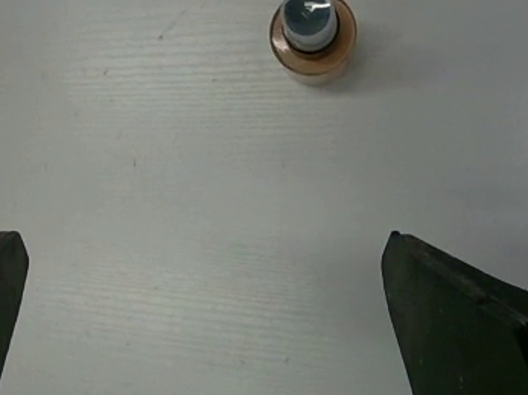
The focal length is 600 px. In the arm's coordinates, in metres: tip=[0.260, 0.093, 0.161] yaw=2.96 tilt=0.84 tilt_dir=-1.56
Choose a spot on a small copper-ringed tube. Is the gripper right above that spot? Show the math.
Small copper-ringed tube: at (312, 31)
Where the gripper would land: (272, 189)
Offset right in the image: about 0.025 m
Offset up in the image: about 0.065 m
Image right, in the arm's axes = (cos(yaw), sin(yaw)) = (cos(2.96), sin(2.96)) = (-0.984, 0.181)
Image up, in the arm's axes = (-sin(yaw), cos(yaw)) = (-0.181, -0.984)
Move = offset right * image right + offset up * image up = 0.025 * (-0.984, 0.181) + 0.065 * (-0.181, -0.984) = (-0.036, -0.059) m
New position = tip + move = (0.260, 0.093) + (-0.036, -0.059) = (0.224, 0.034) m
Length of the move = sqrt((-0.036)^2 + (-0.059)^2) = 0.069 m
Lined up (within 0.02 m)? 0.069 >= 0.02, so no
